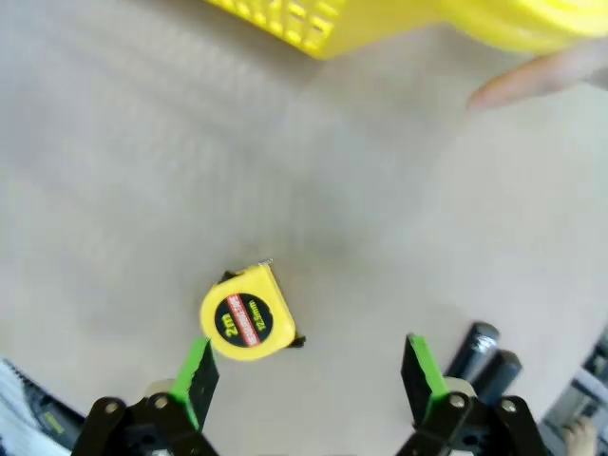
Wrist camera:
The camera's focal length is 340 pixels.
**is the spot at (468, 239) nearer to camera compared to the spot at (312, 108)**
No.

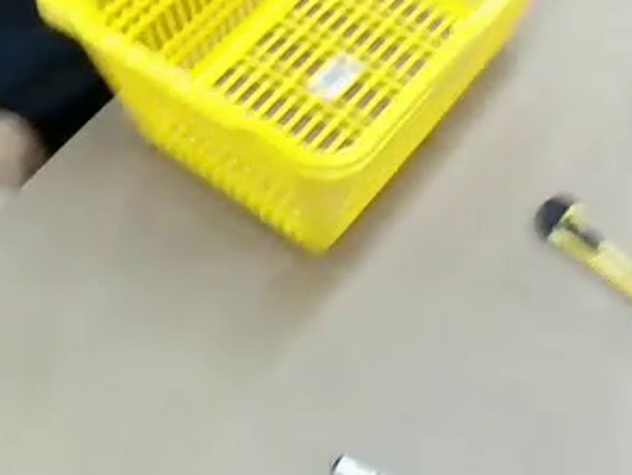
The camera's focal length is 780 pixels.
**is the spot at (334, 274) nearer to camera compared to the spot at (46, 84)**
Yes.

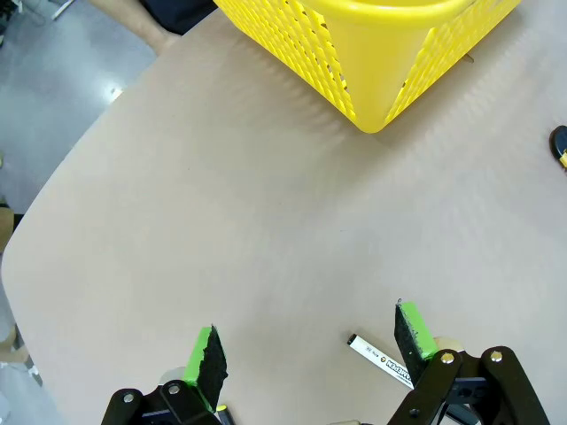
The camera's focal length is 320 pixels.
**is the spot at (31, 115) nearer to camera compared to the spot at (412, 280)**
No.

